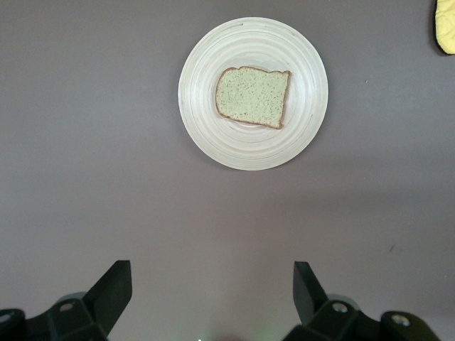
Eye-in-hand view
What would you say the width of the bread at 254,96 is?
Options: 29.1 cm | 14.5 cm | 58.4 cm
14.5 cm
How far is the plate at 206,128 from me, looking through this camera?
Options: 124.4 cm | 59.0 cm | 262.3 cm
59.0 cm
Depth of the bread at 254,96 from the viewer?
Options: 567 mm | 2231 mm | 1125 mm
567 mm
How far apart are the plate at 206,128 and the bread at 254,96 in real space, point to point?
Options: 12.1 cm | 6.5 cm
12.1 cm
